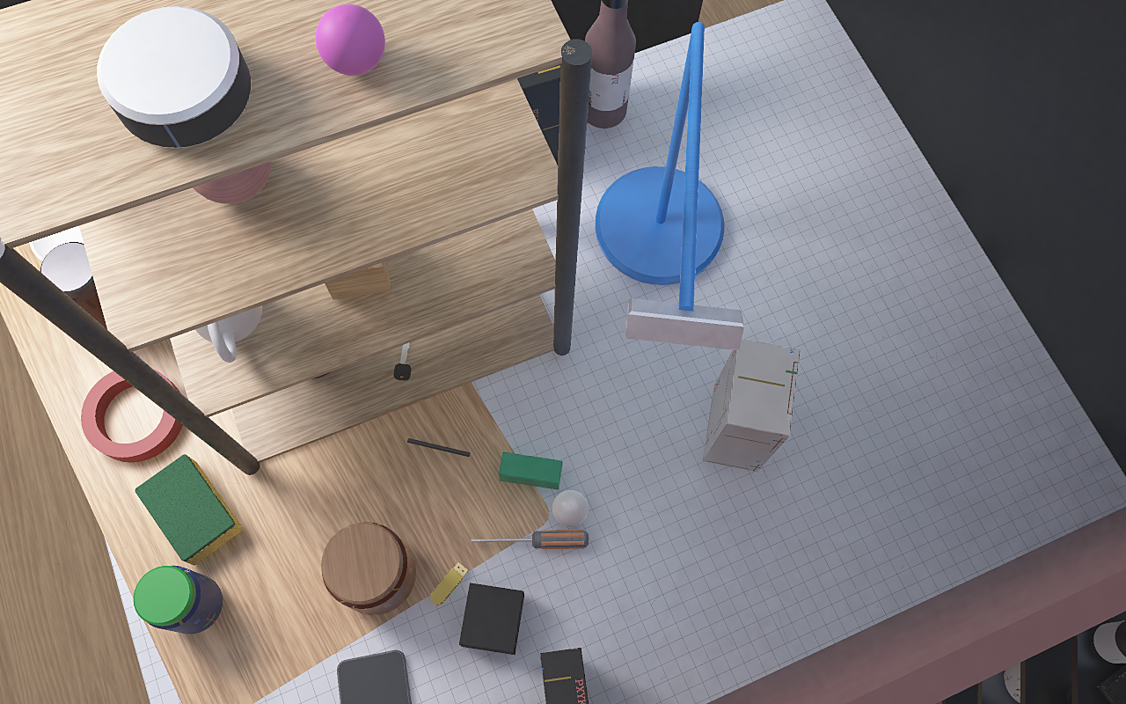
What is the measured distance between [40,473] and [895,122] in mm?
1755

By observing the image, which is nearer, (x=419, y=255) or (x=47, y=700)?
(x=419, y=255)

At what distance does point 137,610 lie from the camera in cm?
96.7

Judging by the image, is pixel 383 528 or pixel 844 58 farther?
pixel 844 58

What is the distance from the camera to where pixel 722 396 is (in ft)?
3.461

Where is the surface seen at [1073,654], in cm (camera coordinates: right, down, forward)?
(74.8, 44.3, 144.6)

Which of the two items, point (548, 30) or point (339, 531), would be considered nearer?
point (548, 30)

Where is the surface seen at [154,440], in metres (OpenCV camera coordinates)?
(-0.456, 0.099, 1.101)

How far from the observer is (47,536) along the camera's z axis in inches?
77.58

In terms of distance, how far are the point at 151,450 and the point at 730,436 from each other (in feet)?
2.093

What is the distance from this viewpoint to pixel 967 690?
74.27 inches

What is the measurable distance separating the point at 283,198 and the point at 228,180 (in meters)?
0.060

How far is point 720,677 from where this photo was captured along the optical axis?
1050mm

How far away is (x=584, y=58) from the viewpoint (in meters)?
0.643

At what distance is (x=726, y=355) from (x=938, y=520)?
0.301 meters

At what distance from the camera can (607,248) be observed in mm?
1200

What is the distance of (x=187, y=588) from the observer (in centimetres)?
97.5
